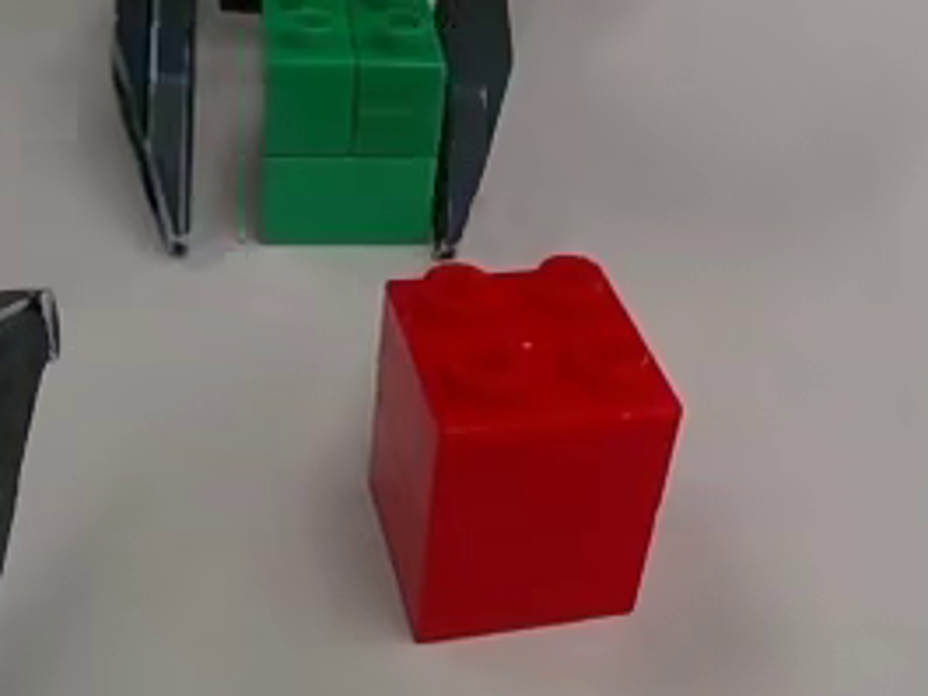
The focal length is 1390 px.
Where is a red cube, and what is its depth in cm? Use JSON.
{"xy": [527, 410], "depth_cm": 16.4}
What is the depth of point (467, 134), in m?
0.255
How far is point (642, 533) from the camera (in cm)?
17.9
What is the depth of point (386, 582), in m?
0.194
